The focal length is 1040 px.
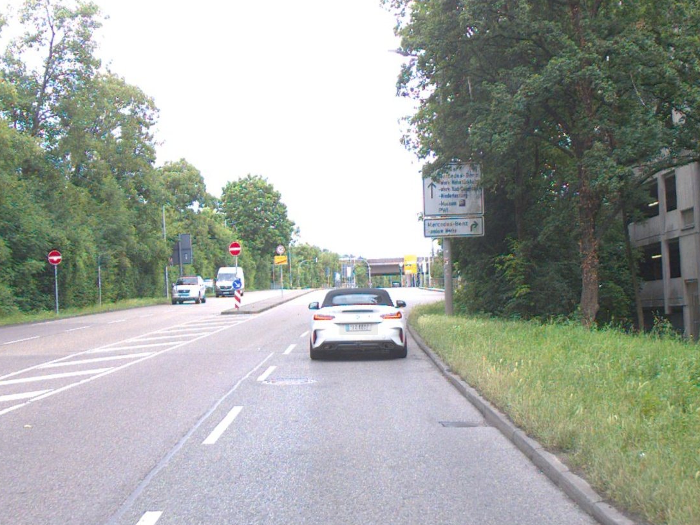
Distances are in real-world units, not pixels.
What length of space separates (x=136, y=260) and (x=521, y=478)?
62.1 m

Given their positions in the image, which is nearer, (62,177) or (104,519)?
(104,519)

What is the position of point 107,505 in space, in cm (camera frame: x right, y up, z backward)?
(-167, -159, -710)

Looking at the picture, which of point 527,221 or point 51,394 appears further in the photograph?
point 527,221

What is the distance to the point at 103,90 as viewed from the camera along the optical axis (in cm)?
5507

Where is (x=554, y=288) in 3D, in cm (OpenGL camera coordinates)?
(665, -82, -3387)

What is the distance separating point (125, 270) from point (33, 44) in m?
14.9

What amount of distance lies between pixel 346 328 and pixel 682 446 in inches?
451

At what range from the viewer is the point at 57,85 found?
56.5 meters

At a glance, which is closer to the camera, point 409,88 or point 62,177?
point 409,88

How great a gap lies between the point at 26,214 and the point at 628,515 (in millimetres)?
46183

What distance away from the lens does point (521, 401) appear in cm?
1032

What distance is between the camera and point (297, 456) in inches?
365

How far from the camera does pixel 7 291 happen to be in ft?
136

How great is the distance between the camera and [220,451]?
921 cm

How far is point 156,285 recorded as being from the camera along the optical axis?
243ft

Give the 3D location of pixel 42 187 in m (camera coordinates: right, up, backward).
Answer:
(-15.93, 3.73, -53.70)

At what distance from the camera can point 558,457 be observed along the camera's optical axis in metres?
8.21

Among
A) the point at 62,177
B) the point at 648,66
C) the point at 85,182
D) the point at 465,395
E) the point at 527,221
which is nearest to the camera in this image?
the point at 465,395

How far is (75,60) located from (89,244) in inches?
441

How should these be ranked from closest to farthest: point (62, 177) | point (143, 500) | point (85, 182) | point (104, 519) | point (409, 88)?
point (104, 519)
point (143, 500)
point (409, 88)
point (62, 177)
point (85, 182)

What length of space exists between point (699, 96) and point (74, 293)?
35.9 meters

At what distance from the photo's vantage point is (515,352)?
51.7ft
